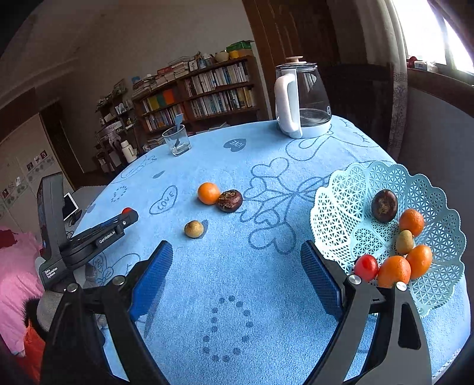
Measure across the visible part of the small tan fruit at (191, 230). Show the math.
Real size ≈ 2.8 cm
Endpoints: (185, 234), (202, 224)
Apparent size = sqrt((202 - 185)^2 + (234 - 224)^2) = 20 px
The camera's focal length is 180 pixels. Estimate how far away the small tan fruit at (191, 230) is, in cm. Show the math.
Distance = focal length * real size / apparent size = 180 * 2.8 / 20 = 25.2 cm
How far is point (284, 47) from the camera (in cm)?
126.7
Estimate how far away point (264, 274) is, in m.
0.188
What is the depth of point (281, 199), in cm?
27.0
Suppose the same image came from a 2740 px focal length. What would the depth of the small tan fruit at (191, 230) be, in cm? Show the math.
Distance = focal length * real size / apparent size = 2740 * 2.8 / 20 = 383.6 cm
